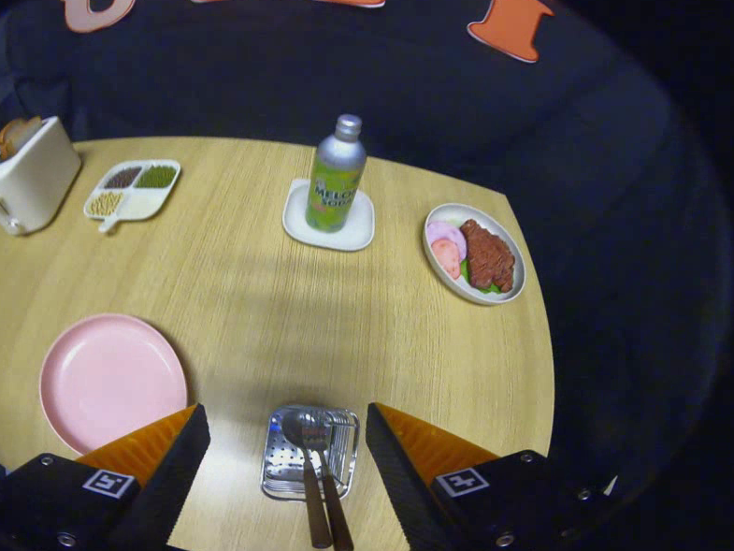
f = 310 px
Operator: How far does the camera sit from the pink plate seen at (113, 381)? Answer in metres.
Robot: approx. 0.235 m
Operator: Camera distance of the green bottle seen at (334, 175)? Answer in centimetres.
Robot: approx. 33.4 cm
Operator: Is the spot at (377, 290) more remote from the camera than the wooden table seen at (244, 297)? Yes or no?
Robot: yes
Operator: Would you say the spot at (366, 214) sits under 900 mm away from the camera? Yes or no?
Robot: yes
